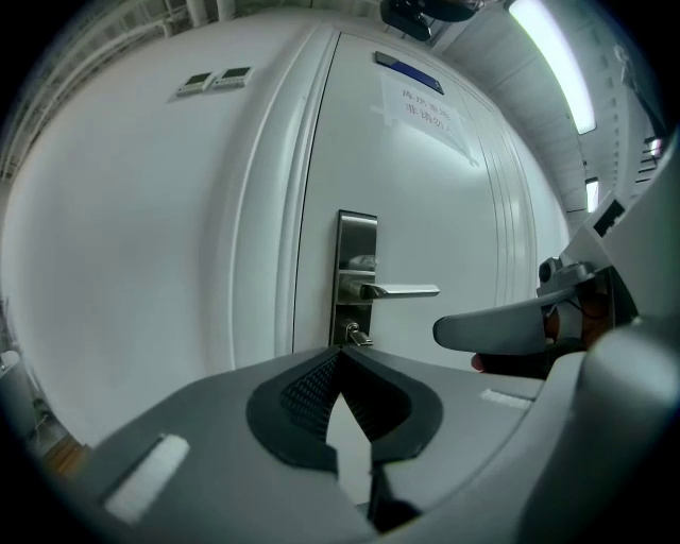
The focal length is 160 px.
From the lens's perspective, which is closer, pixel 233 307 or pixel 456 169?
pixel 233 307

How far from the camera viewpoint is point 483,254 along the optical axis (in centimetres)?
35.1

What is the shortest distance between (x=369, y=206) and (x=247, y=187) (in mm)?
201

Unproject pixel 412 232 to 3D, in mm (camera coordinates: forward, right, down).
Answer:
(293, 144, -75)

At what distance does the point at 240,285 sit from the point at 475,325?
0.845 feet

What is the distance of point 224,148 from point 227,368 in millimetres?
363

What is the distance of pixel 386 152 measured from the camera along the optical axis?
28.0cm

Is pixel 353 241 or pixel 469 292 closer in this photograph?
pixel 353 241

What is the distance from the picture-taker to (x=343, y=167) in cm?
26.0

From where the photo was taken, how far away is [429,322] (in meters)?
0.305

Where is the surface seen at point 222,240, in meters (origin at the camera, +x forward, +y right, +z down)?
(0.197, -0.167, -0.043)

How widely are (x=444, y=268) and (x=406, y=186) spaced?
0.630 ft

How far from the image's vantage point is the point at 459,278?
1.067ft

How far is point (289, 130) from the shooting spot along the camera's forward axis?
22.2 centimetres

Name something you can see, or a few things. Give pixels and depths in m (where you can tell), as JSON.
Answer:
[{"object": "key", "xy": [356, 338], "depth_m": 0.259}, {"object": "paper notice", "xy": [420, 107]}]

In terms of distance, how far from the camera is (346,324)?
25.5cm

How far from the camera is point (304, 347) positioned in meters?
0.246
